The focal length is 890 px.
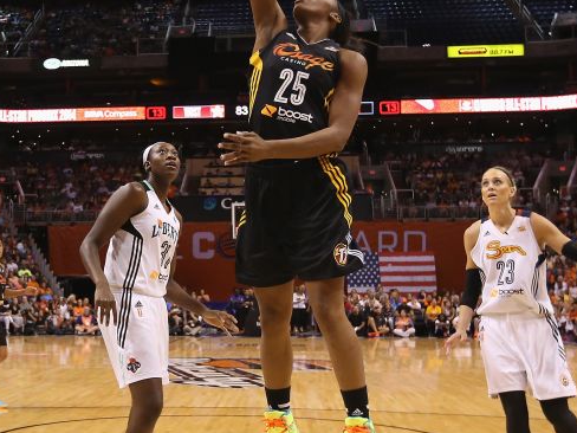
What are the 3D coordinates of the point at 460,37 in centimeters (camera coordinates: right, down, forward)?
(671, -707, 3557)

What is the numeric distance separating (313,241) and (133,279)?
1261 millimetres

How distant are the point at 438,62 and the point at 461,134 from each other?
426 cm

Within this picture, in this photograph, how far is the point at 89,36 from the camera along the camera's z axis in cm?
3619

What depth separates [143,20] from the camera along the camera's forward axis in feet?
122

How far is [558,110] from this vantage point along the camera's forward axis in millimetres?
34915

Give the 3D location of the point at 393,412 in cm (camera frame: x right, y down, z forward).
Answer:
(116, 220, 1039)

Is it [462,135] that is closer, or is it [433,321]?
[433,321]

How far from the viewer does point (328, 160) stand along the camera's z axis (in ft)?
14.5

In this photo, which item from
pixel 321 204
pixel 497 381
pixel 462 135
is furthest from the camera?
pixel 462 135

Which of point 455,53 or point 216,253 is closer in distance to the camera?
point 216,253

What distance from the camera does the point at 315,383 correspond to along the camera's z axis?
42.7ft

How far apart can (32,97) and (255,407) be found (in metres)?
28.4

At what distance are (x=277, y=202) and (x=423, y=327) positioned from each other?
70.8 ft

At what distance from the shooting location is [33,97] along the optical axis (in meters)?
36.0

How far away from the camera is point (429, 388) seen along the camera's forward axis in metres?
12.9

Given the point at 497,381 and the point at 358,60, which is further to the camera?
the point at 497,381

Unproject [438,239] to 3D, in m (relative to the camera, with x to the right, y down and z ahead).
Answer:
(4.72, 0.71, 29.23)

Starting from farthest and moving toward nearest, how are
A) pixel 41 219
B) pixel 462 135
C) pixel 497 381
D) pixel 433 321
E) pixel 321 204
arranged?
pixel 462 135 → pixel 41 219 → pixel 433 321 → pixel 497 381 → pixel 321 204

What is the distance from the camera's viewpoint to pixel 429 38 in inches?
1401

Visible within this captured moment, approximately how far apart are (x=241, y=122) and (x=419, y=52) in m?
7.44

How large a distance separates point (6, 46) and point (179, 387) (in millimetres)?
26574

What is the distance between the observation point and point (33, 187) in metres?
34.6
